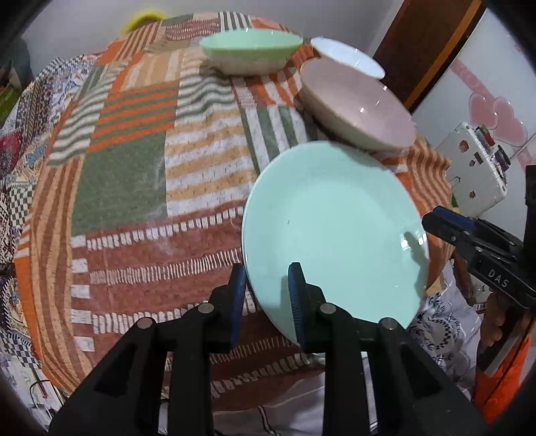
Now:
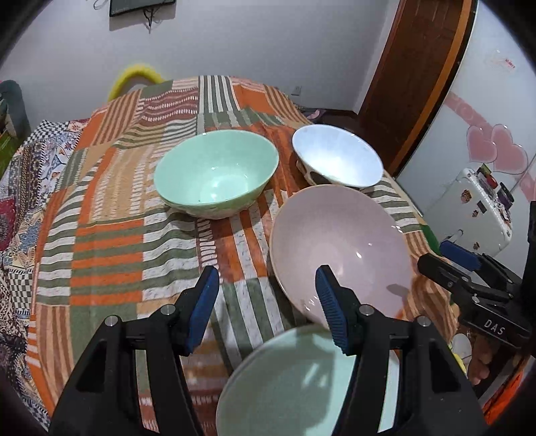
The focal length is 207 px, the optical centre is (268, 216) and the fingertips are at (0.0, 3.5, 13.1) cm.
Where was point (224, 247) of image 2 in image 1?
[258, 90]
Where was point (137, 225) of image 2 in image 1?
[172, 86]
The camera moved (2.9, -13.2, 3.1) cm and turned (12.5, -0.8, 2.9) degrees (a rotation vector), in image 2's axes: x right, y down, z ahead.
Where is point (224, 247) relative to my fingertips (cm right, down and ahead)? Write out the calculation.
In image 1: (258, 90)
Lens distortion: too large to triangulate
Estimated depth ~ 20.8 cm
Right of the camera = (x - centre x) * depth / focal length = (224 - 268) * 20.8 / 207 = -4.4 cm
Down from the camera = (y - centre y) * depth / focal length = (247 - 216) * 20.8 / 207 = 3.1 cm
Offset = (right, down, depth) - fingertips = (-4.4, 3.1, 20.8) - (0.0, 3.5, 13.1) = (-4.4, -0.4, 7.7) cm
If I closed now, would that point be between the fingertips? no
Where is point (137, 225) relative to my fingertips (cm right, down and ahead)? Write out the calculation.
In image 1: (172, 86)
Lens distortion: too large to triangulate
Estimated depth ~ 22.3 cm
Right of the camera ~ -16.6 cm
Down from the camera ~ 1.1 cm
Offset = (right, down, depth) - fingertips = (-16.6, 1.1, 22.3) - (0.0, 3.5, 13.1) = (-16.6, -2.4, 9.2) cm
If I closed now, would that point be between the fingertips? no
